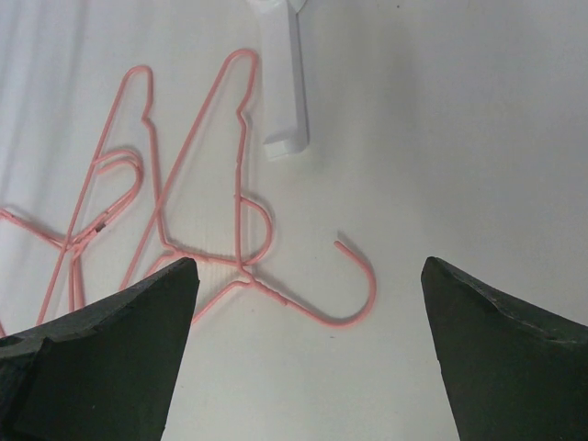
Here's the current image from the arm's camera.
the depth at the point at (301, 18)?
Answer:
0.364 m
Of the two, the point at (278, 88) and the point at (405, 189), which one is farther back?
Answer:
The point at (278, 88)
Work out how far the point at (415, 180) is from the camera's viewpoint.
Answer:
0.280 m
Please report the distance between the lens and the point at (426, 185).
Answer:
0.276 m
